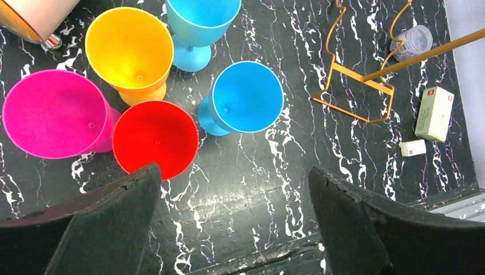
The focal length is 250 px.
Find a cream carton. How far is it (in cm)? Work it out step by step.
Pixel: (437, 100)
Edge pixels: (429, 139), (440, 87)
Size in the image = sqrt((440 - 429)^2 + (139 - 87)^2) = 53 px
Real size ≈ 11.8 cm
Depth = focal length * real size / size in the image = 250 * 11.8 / 53 = 55.7 cm
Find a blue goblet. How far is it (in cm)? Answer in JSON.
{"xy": [201, 18], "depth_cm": 34.4}
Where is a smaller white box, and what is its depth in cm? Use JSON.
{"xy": [413, 148], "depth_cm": 54.2}
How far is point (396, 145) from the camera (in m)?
0.547
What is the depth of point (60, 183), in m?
0.366
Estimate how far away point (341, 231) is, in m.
0.103
